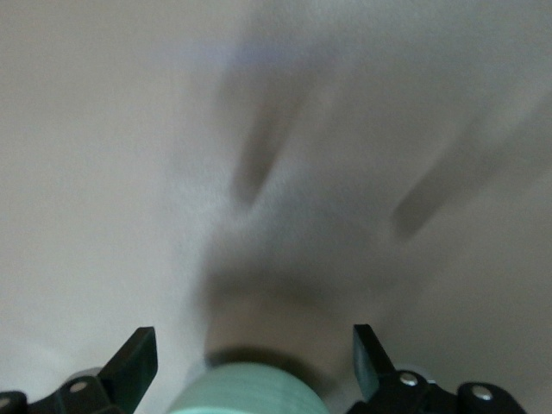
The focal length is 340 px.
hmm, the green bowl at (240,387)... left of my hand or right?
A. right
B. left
B.
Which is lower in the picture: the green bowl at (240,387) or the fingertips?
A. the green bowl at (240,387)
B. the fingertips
A.
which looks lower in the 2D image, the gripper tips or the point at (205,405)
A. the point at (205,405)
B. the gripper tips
A.
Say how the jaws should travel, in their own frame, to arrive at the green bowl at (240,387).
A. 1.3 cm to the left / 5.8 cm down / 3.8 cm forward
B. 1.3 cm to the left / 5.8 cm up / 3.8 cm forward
A.
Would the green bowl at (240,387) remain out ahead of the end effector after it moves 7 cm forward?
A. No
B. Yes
A.
